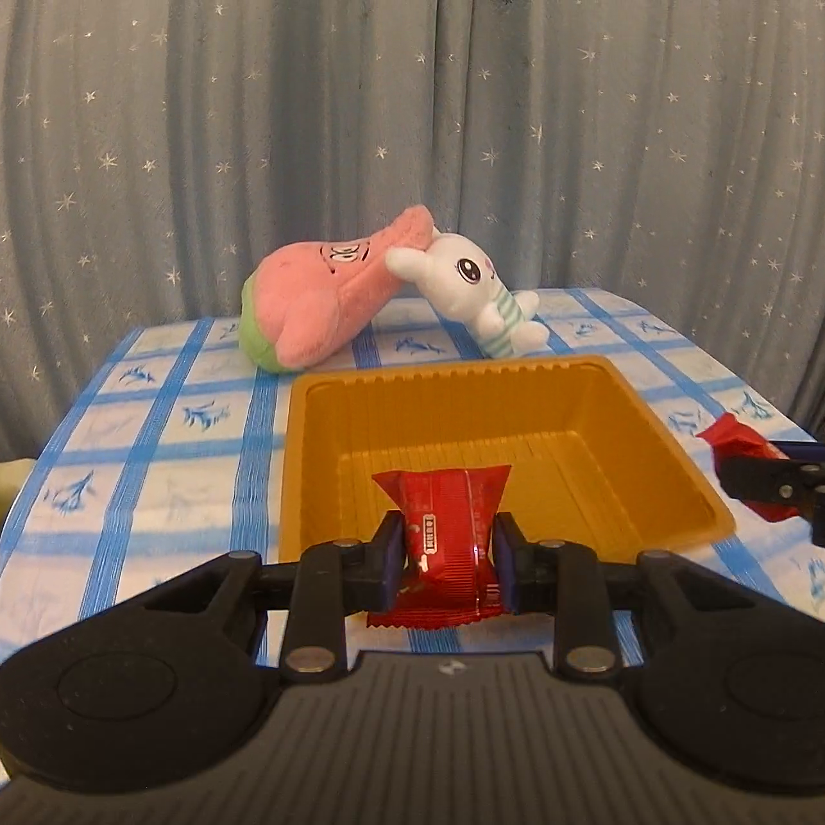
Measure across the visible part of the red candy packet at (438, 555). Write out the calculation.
Actual size: about 5.0 cm
Opposite edges: (436, 628), (441, 469)
Size in pixels = sqrt((441 - 436)^2 + (628 - 469)^2) = 159 px
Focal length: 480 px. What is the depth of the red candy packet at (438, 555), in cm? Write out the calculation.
Depth = focal length * actual size / size in pixels = 480 * 5.0 / 159 = 15.1 cm
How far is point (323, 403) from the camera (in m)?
0.369
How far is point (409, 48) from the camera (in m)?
0.501
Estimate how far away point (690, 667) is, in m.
0.053
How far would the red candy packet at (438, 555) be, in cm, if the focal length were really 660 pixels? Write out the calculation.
Depth = focal length * actual size / size in pixels = 660 * 5.0 / 159 = 20.8 cm
